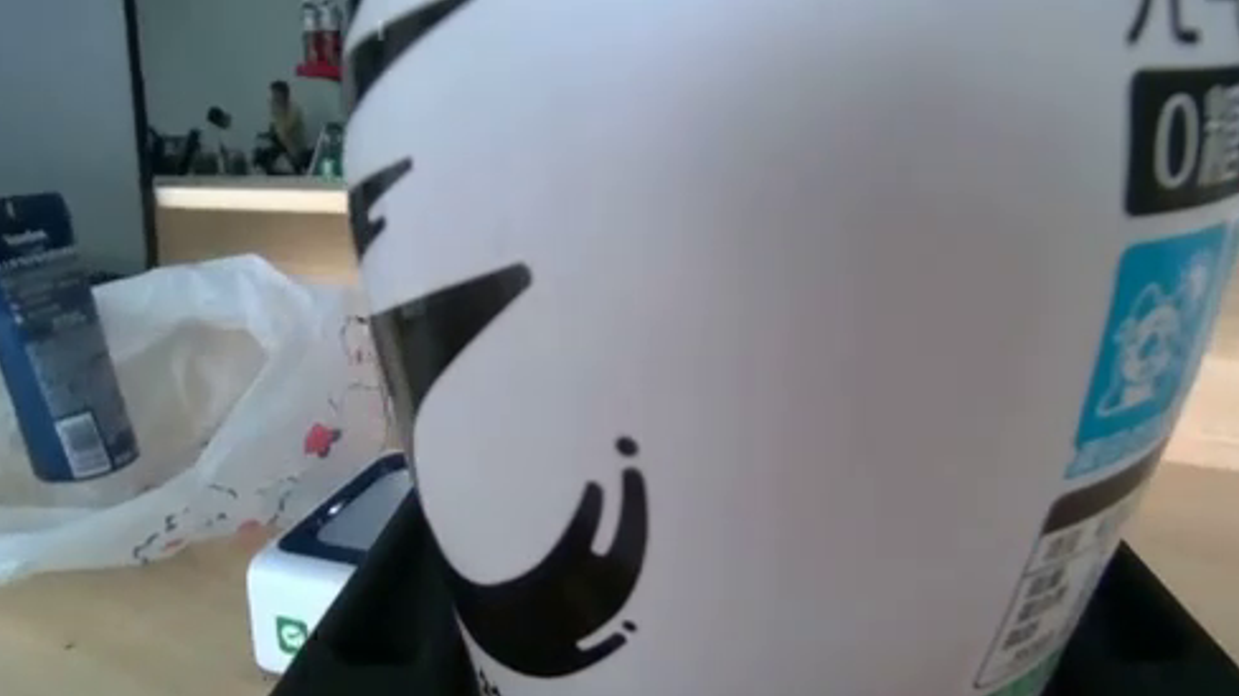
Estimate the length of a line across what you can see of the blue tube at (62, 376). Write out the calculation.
True size ≈ 16.8 cm
Endpoints: (4, 200), (95, 477)
Size in pixels = √((95 - 4)² + (477 - 200)²) = 292 px
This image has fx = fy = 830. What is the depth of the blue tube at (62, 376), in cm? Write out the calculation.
Distance = focal length × true size / size in pixels = 830 × 16.8 / 292 = 47.8 cm
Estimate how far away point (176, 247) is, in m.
0.885
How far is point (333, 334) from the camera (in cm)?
55.1
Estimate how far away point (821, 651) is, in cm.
6.5
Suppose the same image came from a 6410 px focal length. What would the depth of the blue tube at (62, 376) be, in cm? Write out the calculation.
Distance = focal length × true size / size in pixels = 6410 × 16.8 / 292 = 368.8 cm
